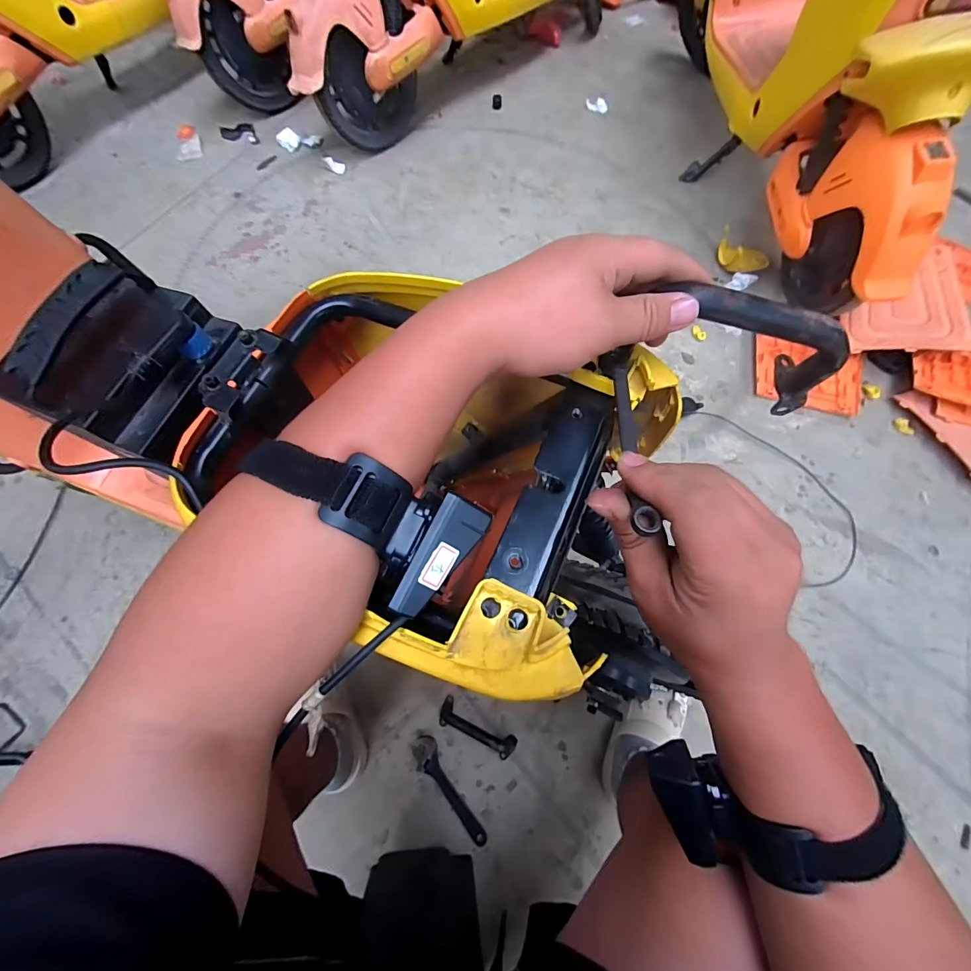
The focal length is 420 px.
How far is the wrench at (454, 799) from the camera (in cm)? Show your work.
Opposite edges: (417, 734), (480, 847)
True size across the view ≈ 22.9 cm
Size in pixels = √((480 - 417)² + (847 - 734)²) = 129 px
Distance = focal length × true size / size in pixels = 420 × 22.9 / 129 = 74.6 cm
